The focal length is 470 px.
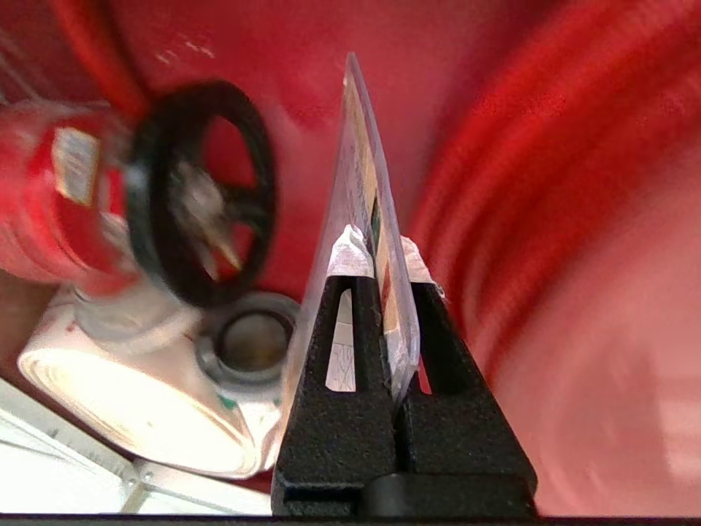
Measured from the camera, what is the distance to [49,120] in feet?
0.763

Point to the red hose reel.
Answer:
[595, 218]

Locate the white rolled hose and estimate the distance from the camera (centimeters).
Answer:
[142,394], 40.1 centimeters

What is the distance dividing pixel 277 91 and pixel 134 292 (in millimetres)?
151

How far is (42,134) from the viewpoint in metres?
0.226

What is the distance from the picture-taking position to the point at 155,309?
296 mm

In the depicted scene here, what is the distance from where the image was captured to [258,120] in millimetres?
255

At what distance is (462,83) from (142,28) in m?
0.180

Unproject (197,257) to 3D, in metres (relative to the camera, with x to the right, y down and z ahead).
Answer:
(-0.072, -0.003, 0.218)

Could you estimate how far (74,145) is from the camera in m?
0.223

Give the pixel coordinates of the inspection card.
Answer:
(369, 211)

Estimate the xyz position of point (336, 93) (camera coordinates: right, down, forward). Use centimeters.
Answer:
(-0.8, -9.4, 25.9)

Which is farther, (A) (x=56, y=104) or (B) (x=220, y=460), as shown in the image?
(B) (x=220, y=460)

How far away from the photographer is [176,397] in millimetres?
387

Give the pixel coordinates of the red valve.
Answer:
[17, 196]

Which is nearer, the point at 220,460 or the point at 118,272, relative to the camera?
the point at 118,272

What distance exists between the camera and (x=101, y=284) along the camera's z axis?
269 mm

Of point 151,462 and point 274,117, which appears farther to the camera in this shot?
point 151,462

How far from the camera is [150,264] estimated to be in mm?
191

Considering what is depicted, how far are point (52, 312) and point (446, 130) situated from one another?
0.355 meters

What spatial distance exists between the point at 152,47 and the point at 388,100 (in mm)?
141
